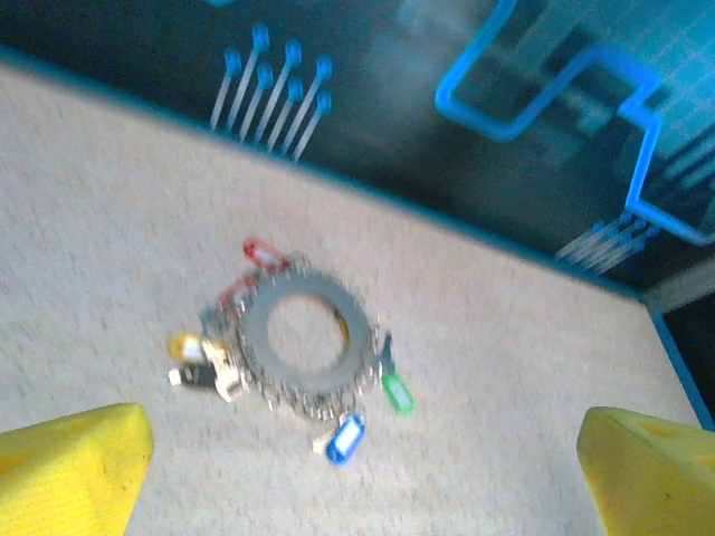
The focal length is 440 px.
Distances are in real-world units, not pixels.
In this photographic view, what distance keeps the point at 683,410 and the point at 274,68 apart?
80.9 cm

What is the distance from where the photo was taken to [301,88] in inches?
19.79

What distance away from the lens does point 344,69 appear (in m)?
0.49

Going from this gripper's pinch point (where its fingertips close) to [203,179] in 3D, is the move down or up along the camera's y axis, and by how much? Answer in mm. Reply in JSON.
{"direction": "up", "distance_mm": 132}

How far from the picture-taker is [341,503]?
0.36 metres

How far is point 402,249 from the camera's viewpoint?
579mm

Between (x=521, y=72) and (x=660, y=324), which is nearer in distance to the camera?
(x=521, y=72)

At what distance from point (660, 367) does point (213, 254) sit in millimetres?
762

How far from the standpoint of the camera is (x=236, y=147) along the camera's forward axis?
53.3 cm

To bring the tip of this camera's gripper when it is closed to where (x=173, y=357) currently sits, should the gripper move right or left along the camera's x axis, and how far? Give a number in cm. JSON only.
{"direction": "left", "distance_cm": 15.4}

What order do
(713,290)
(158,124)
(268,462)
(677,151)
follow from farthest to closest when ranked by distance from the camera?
(713,290) → (677,151) → (158,124) → (268,462)

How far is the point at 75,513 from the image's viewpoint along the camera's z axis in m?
0.07

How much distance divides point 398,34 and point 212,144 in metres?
0.24

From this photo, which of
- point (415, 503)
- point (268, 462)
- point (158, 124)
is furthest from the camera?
point (158, 124)

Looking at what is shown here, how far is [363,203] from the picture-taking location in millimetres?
590

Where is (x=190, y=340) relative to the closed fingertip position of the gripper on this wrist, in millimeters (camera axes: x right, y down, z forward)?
(-145, 28, 281)

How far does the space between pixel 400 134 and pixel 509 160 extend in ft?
0.53

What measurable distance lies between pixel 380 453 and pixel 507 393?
20.5cm

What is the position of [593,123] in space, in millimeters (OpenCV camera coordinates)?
(303, -185, 553)

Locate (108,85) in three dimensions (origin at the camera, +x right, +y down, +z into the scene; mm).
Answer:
(-283, -207, 489)

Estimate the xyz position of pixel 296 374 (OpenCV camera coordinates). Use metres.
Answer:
(-0.057, 0.100, 0.407)

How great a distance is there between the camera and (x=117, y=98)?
0.48 m

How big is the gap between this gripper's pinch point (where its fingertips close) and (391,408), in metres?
0.36

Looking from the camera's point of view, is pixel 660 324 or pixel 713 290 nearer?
pixel 713 290

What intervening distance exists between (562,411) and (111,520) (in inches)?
23.30

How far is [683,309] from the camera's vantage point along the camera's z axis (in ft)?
2.76

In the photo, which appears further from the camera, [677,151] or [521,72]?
[677,151]
